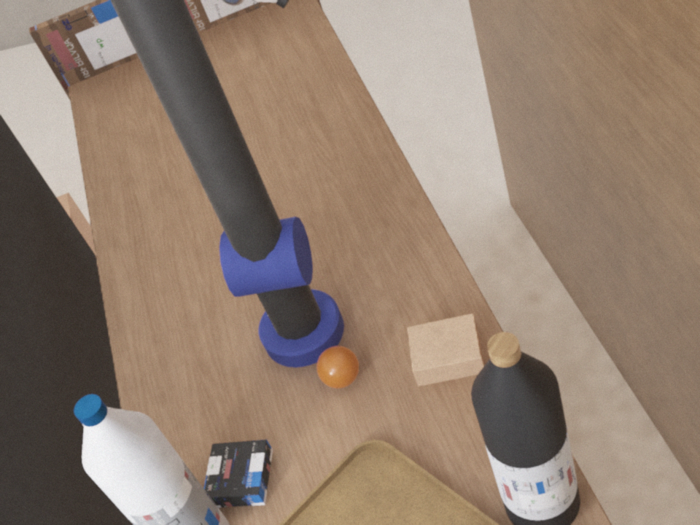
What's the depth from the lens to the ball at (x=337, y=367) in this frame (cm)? 130 centimeters
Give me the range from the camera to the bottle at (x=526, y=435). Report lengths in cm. 97 centimeters
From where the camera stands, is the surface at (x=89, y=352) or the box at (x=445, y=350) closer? the box at (x=445, y=350)
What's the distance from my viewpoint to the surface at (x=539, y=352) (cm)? 233 centimeters
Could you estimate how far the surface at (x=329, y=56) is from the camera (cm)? 186 centimeters
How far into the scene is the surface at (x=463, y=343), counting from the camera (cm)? 130 centimeters
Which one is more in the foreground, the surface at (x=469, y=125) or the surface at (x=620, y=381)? the surface at (x=620, y=381)
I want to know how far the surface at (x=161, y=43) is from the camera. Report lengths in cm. 103 centimeters
